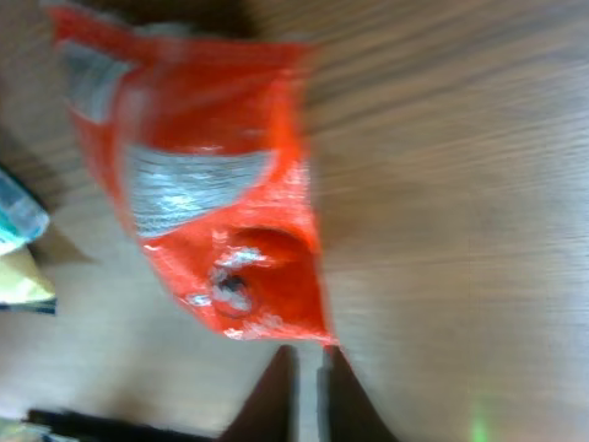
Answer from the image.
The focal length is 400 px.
Want the snack packet @ (x=183, y=103) closer to the image centre? Push it from which side, left or right?
=> left
Which way does the snack packet @ (x=183, y=103) travel if it's shoved outward, away from the photo's middle, right or left?
=> left
